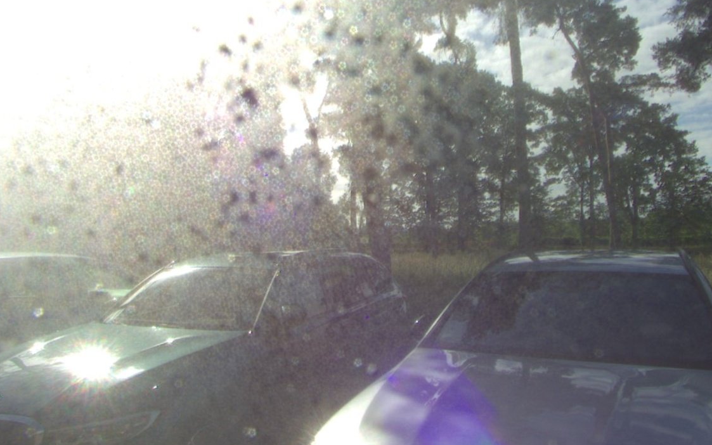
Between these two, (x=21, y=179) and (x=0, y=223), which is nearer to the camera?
(x=21, y=179)

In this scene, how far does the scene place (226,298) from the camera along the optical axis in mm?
5603

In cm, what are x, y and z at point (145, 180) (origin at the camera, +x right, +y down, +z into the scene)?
(-829, -159, 2411)

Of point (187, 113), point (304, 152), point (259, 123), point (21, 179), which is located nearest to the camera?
point (187, 113)

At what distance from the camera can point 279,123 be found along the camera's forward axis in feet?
77.9

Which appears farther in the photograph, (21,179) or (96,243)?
(96,243)

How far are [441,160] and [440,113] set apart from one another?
37624 mm

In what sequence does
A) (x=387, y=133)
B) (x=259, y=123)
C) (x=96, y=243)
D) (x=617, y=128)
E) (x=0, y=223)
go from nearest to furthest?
(x=387, y=133) < (x=259, y=123) < (x=617, y=128) < (x=0, y=223) < (x=96, y=243)

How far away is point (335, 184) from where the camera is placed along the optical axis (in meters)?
9.82

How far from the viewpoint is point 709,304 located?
3224mm

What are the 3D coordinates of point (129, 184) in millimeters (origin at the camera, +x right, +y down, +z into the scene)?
(-9393, -1504, 25292)

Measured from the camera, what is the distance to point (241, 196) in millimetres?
25363

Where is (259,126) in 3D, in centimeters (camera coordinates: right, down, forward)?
(-363, -344, 2327)

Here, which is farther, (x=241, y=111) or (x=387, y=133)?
(x=387, y=133)

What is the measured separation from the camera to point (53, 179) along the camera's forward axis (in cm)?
3157

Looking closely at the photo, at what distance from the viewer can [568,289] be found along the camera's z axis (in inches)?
136

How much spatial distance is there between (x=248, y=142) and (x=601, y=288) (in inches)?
811

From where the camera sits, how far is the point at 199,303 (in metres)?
5.65

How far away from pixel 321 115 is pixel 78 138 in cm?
1730

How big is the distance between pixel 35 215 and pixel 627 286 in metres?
32.7

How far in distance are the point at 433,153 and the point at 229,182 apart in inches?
1235

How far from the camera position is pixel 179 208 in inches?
1050

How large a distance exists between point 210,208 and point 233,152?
4642 millimetres
